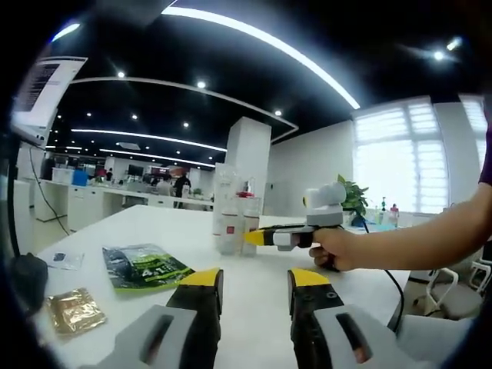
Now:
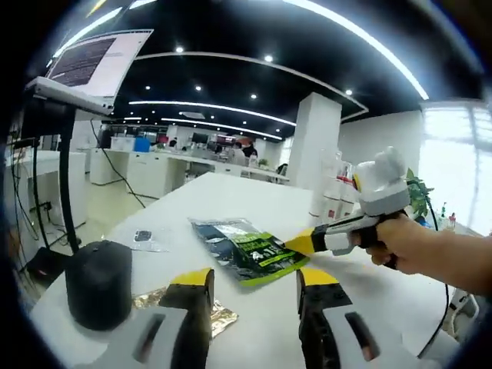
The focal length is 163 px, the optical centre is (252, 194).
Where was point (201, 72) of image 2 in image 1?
[136, 100]
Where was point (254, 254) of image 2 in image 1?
[145, 271]
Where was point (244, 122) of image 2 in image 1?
[178, 152]
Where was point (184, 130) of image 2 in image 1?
[121, 162]
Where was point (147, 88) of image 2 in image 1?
[89, 114]
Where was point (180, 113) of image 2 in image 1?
[117, 144]
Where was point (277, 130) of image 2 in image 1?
[210, 158]
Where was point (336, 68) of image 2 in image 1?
[266, 91]
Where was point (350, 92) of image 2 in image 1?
[280, 113]
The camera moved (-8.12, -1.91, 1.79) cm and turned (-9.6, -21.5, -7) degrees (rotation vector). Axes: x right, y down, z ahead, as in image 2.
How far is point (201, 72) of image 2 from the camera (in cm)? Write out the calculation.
In image 1: (136, 100)
Lens distortion: too large to triangulate
Depth ≈ 268.6 cm
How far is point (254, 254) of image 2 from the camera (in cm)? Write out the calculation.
In image 1: (145, 271)
Lens distortion: too large to triangulate
Depth ≈ 19.4 cm
